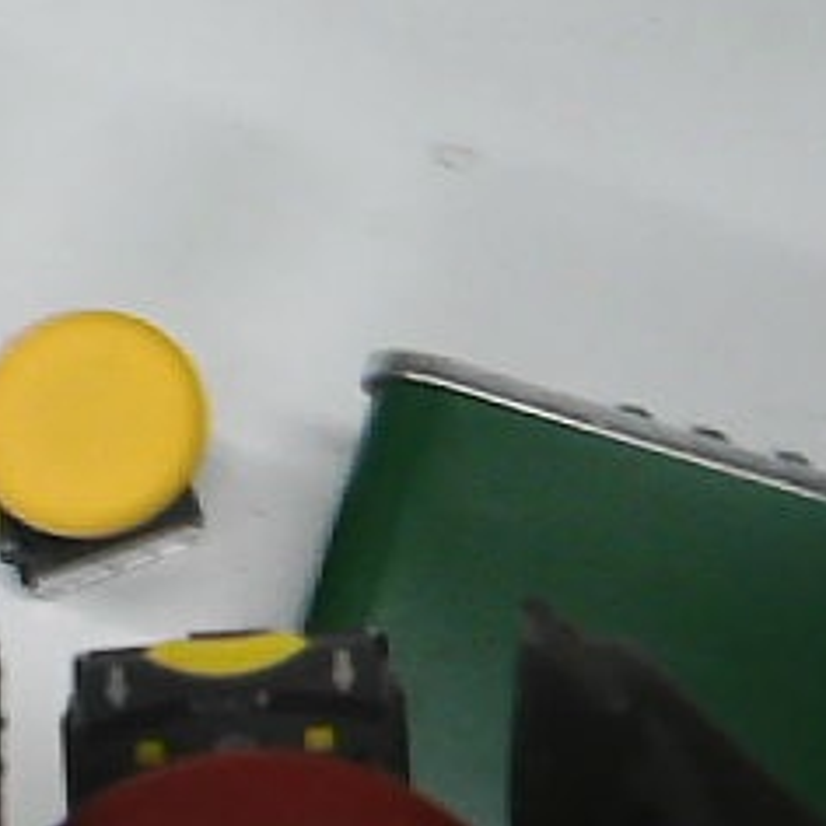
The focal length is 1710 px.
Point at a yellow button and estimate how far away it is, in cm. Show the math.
Location: (89, 428)
Endpoints: (91, 313), (91, 537)
Size in pixels = 537 - 313 = 224 px
True size ~ 3.7 cm
Depth = focal length * true size / size in pixels = 1710 * 3.7 / 224 = 28.2 cm
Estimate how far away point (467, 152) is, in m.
0.38
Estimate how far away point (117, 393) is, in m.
0.28
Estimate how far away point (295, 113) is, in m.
0.38
